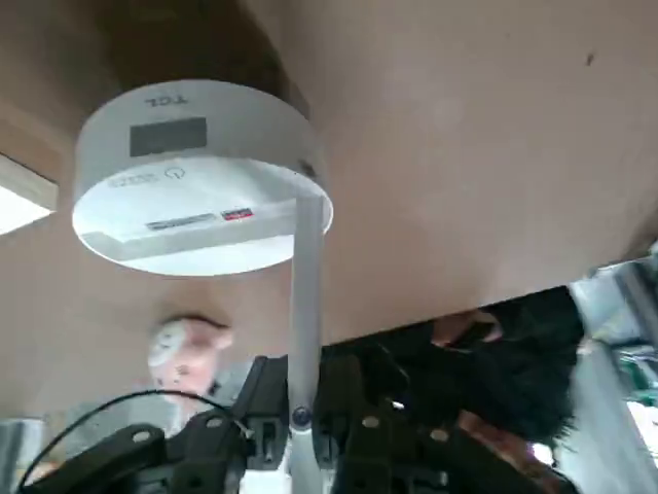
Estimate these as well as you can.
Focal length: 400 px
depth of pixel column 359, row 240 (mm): 362
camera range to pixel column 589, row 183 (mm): 338
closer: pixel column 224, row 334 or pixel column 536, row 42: pixel column 536, row 42
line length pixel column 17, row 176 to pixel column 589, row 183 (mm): 412
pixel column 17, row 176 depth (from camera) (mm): 218
